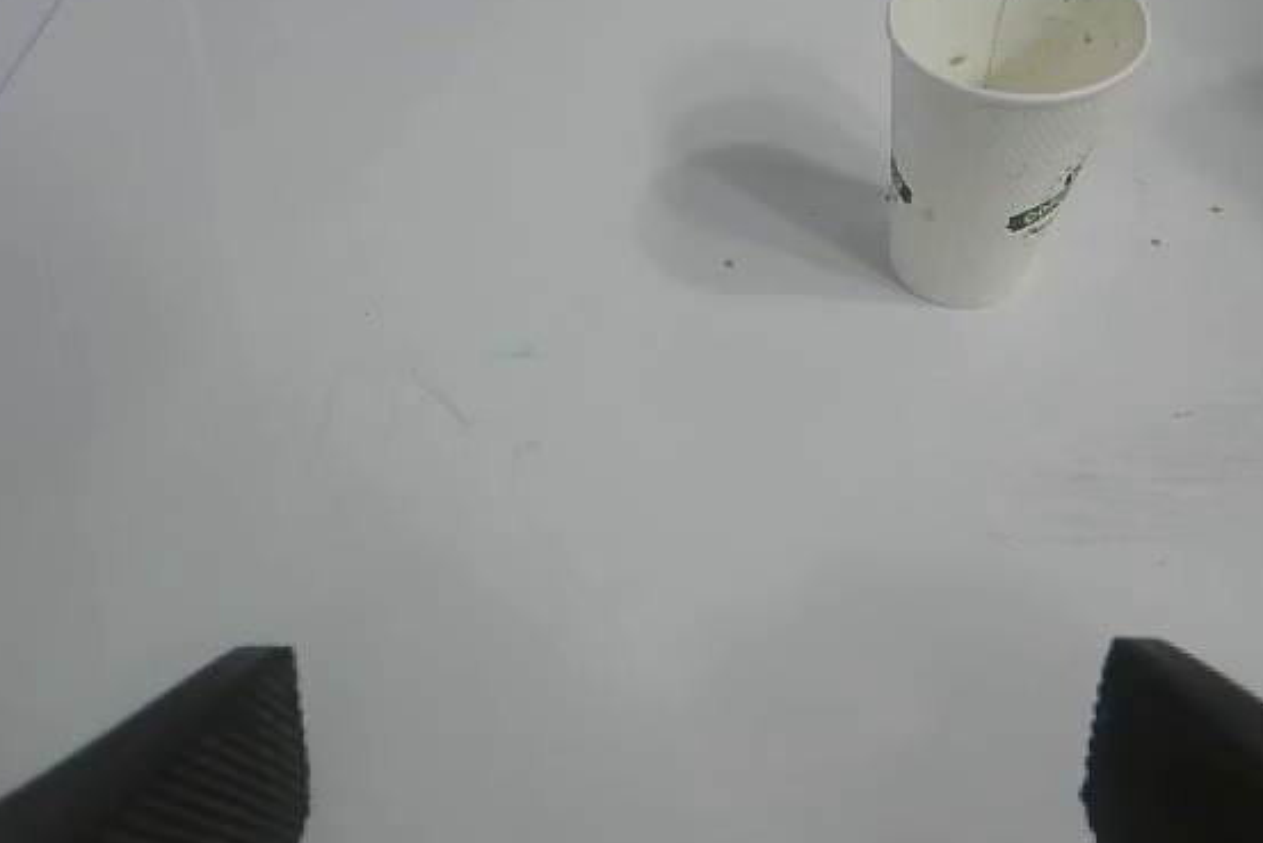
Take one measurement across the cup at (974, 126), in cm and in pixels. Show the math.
Actual size ≈ 7.2 cm
Endpoints: (894, 126), (1099, 126)
Size in the image = 1099 - 894 = 205 px
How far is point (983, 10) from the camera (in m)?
0.465
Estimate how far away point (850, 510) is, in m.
0.439
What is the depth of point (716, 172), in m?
0.542
